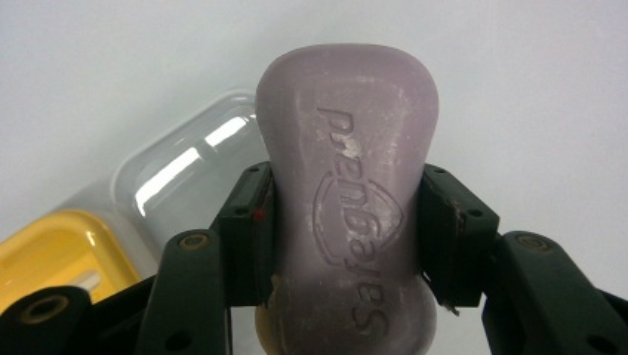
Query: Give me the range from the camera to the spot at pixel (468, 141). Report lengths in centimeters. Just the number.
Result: 18
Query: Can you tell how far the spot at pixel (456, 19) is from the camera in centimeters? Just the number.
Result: 19
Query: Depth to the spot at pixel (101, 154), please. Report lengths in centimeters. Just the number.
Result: 18
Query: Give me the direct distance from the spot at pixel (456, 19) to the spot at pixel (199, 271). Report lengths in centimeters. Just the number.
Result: 20
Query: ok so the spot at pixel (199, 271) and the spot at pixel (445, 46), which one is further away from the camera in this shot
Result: spot at pixel (445, 46)
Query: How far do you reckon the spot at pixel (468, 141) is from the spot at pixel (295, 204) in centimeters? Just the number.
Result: 14
